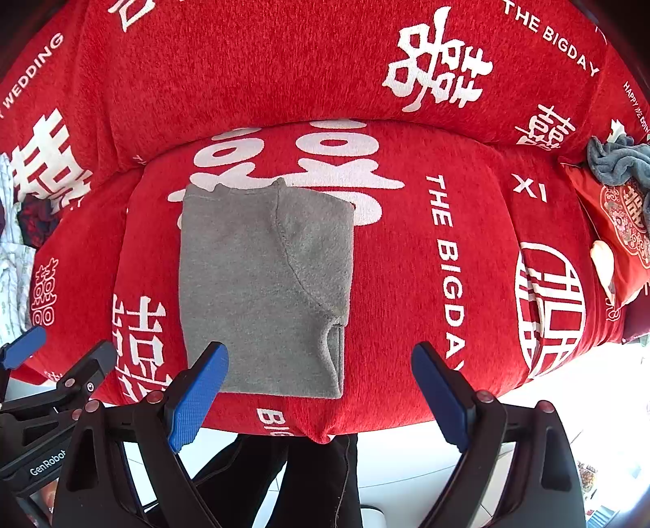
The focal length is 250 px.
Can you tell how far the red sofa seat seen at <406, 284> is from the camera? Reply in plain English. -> Depth: 34 cm.
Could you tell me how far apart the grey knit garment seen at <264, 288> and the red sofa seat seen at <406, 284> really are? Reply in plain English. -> 19 cm or so.
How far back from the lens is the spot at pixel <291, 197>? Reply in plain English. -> Maybe 32 cm.
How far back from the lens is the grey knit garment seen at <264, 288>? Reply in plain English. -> Approximately 29 cm.
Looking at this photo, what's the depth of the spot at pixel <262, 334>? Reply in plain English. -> 29 cm or so.
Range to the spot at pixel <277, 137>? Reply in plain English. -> 41 cm, roughly.
